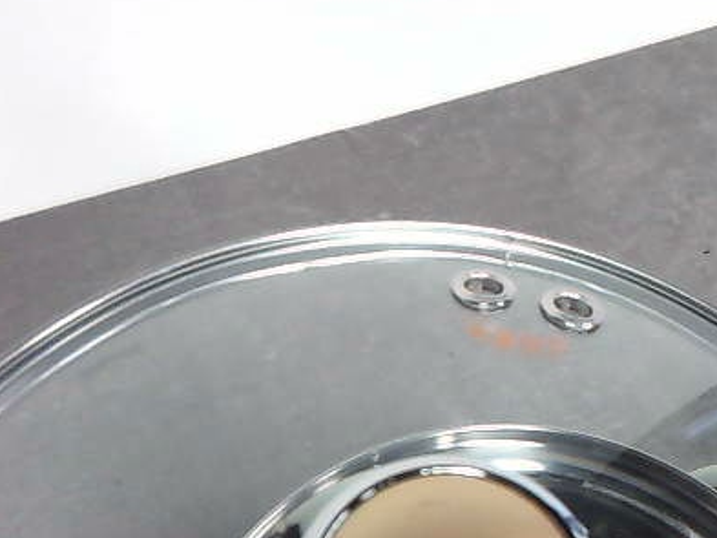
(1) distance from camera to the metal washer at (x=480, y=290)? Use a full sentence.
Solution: The metal washer at (x=480, y=290) sits 195 millimetres from the camera.
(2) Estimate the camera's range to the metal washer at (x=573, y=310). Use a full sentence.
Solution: The metal washer at (x=573, y=310) has a depth from the camera of 194 millimetres.
